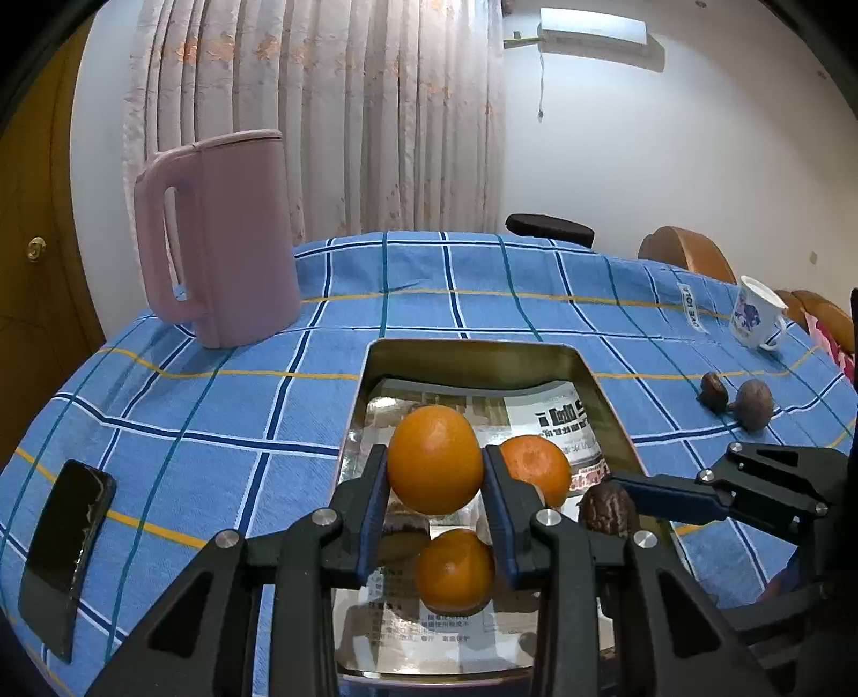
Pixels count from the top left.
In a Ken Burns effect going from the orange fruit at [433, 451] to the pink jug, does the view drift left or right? Left.
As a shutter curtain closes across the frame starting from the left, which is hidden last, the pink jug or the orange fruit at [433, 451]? The orange fruit.
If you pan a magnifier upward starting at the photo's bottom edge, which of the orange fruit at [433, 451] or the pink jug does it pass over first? The orange fruit.
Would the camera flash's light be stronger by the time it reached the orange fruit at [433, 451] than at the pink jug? Yes.
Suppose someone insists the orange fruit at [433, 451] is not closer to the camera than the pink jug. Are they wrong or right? Wrong.
